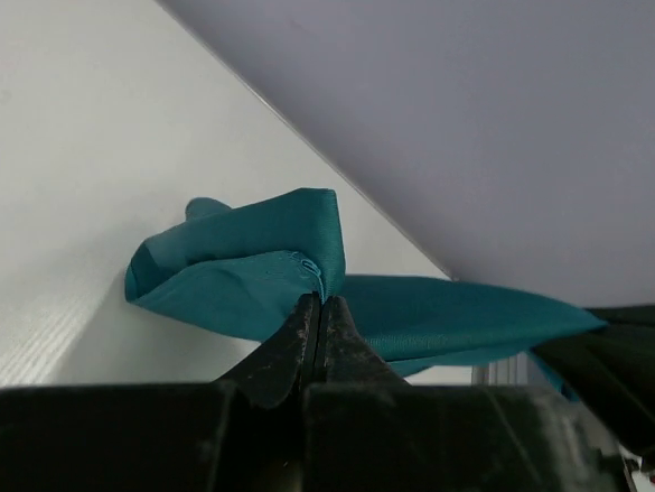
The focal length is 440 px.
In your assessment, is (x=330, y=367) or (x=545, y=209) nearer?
(x=330, y=367)

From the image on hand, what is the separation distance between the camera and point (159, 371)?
31.9 centimetres

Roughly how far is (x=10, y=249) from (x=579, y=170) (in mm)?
570

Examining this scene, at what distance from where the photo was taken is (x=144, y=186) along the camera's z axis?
0.374m

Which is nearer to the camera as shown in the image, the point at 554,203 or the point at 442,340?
the point at 442,340

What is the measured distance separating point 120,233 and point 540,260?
0.556 metres

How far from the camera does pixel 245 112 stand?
497mm

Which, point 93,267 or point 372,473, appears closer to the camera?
point 372,473

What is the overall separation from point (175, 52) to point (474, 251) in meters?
0.474

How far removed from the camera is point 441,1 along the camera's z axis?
44.3cm

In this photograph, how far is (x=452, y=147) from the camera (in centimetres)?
54.7

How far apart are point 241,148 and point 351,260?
174 millimetres

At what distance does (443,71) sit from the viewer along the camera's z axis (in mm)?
488

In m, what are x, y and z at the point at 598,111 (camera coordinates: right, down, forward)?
(0.296, -0.147, 0.468)

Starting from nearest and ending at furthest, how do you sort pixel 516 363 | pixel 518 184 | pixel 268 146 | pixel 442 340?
pixel 442 340 < pixel 268 146 < pixel 518 184 < pixel 516 363

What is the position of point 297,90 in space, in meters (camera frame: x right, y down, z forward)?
(-0.038, -0.195, 0.553)

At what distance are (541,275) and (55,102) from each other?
63.6 cm

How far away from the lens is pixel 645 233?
1.804 ft

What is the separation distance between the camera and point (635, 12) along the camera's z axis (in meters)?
0.400

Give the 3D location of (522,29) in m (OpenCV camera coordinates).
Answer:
(0.197, -0.219, 0.438)

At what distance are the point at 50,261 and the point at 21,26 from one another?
0.206 metres

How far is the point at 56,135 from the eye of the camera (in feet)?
1.126

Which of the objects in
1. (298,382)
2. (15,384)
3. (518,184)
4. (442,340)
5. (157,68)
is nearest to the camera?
(298,382)
